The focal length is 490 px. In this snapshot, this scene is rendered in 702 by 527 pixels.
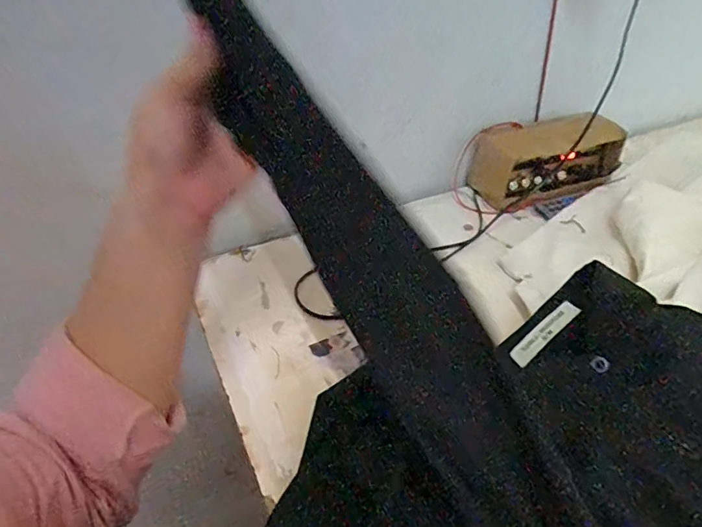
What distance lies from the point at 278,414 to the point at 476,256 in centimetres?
27.5

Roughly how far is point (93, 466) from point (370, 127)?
359 millimetres

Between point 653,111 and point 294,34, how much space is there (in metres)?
0.684

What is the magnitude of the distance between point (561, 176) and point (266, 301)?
1.308ft

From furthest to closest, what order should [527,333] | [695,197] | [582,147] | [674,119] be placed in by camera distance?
[674,119]
[582,147]
[695,197]
[527,333]

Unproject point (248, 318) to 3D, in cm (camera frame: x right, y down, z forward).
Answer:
(-9.8, 5.3, 47.1)

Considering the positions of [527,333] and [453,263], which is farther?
[453,263]

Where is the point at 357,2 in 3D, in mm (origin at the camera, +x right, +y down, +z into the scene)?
(4, -177, 335)

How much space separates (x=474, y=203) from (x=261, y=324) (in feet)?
1.039

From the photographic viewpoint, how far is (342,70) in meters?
0.380

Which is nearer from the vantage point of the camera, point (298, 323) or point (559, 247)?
point (298, 323)

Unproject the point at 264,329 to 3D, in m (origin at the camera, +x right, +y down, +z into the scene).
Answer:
(-0.082, 0.062, 0.466)

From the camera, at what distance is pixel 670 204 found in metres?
0.536

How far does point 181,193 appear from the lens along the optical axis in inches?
11.54

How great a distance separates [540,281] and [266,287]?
281 mm

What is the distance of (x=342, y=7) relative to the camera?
0.320 m

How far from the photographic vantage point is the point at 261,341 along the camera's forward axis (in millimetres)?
457

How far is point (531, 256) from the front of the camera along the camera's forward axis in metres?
0.527

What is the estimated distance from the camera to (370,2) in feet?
1.142

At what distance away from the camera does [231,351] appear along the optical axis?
17.74 inches

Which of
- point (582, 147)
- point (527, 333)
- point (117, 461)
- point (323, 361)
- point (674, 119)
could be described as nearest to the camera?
point (117, 461)

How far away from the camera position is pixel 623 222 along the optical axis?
537mm

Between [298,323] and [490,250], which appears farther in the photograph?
[490,250]
